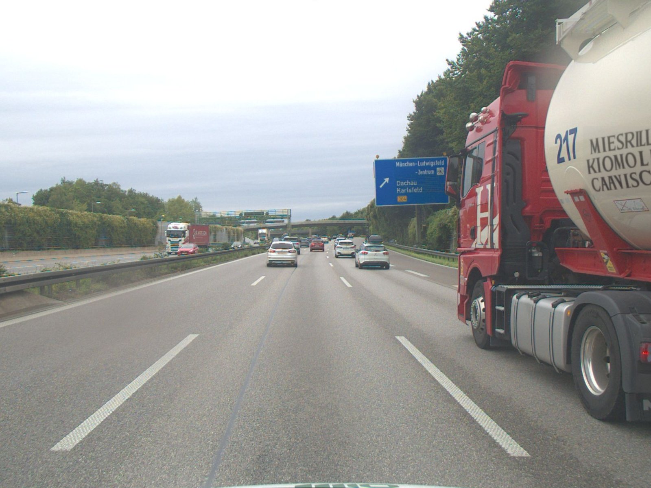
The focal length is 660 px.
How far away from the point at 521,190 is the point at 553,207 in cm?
45

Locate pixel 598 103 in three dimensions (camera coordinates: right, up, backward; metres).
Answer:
(2.46, 1.21, -5.95)

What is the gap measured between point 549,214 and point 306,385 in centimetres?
359

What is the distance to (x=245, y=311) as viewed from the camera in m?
14.6

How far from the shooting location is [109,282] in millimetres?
20488

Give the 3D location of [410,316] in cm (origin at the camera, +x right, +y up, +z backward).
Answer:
(181, -147, -1405)

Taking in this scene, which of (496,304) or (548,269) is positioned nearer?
(548,269)

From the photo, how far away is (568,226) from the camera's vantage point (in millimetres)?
8221

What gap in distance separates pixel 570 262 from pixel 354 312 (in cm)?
706

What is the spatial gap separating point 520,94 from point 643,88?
3.43m

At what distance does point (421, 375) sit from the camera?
781cm

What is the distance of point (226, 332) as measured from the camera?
1123 cm

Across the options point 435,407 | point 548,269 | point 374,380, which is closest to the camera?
point 435,407

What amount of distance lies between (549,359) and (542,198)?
201 cm

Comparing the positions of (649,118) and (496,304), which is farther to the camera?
(496,304)

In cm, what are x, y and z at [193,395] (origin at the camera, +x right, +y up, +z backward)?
(-132, -145, -655)

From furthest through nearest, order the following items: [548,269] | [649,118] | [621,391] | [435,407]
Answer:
1. [548,269]
2. [435,407]
3. [621,391]
4. [649,118]

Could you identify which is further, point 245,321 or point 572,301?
point 245,321

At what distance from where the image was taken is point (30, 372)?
25.0ft

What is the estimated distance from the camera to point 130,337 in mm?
10411

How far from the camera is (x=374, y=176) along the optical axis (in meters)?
72.8

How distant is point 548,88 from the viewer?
8.20m

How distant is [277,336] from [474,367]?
11.7 feet
